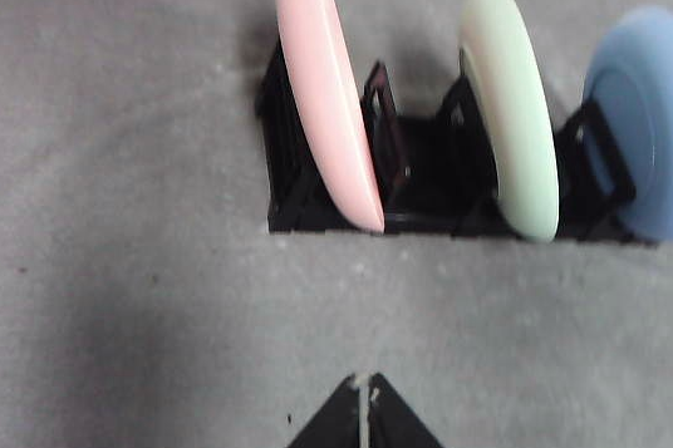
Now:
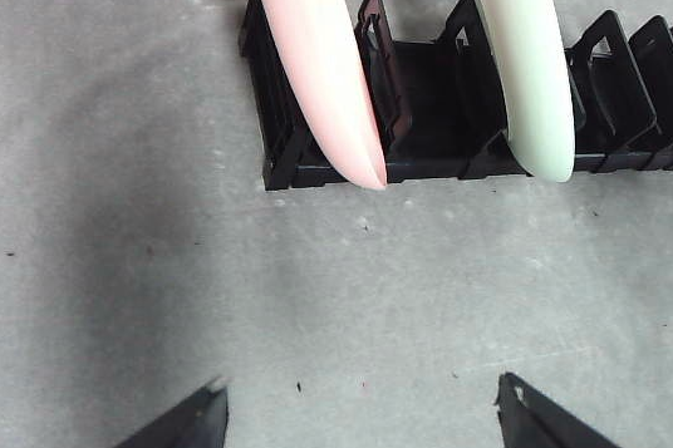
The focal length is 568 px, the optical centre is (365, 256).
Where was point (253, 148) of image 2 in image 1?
[260, 195]
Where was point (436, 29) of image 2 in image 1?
[433, 107]
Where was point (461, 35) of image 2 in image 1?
[456, 112]
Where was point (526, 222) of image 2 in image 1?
[515, 282]
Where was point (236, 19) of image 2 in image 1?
[254, 85]
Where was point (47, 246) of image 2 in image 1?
[58, 266]
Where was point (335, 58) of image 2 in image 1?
[343, 101]
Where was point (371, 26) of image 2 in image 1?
[375, 97]
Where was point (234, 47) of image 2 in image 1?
[250, 108]
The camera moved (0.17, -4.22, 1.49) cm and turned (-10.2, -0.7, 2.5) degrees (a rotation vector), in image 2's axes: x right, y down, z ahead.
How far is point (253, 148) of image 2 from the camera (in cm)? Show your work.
In image 1: (260, 195)
Lens distortion: small
Corrected for the turn = (260, 195) rotated by (10.2, 0.7, -2.5) degrees = (259, 95)
Shift in y = 95 − 148 = -53 px
Pixels from centre = 95 − 256 = -161 px
Depth = (focal length × move down − pixels from centre × move ahead) ÷ shift = (568 × (-4.22) − (-161) × 1.49) ÷ (-53) = (-2396.96 − (-239.89)) ÷ (-53) = -2157.07 ÷ (-53) = 40.7 cm
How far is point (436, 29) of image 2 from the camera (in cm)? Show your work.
In image 1: (433, 107)
Lens distortion: small
Corrected for the turn = (433, 107) rotated by (10.2, 0.7, -2.5) degrees = (436, -11)
Shift in y = -11 − 29 = -40 px
Pixels from centre = -11 − 256 = -267 px
Depth = (focal length × move down − pixels from centre × move ahead) ÷ shift = (568 × (-4.22) − (-267) × 1.49) ÷ (-40) = (-2396.96 − (-397.83)) ÷ (-40) = -1999.13 ÷ (-40) = 50.0 cm
